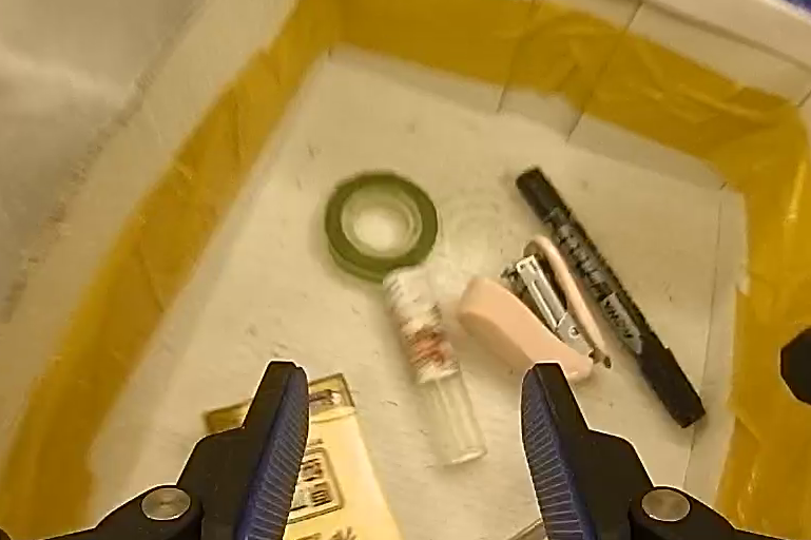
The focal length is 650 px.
**Question:** To grasp the tape roll, what opening width is needed in meters? Just the number.
**Answer:** 0.050

**Question:** Please give distance of the marker @ (659,368) from the tape roll @ (378,220). I need it in meters. Just the number.
**Answer:** 0.140

**Question:** How far away does the tape roll sit from the point where this was shot in meters? Just the number.
**Answer:** 0.288

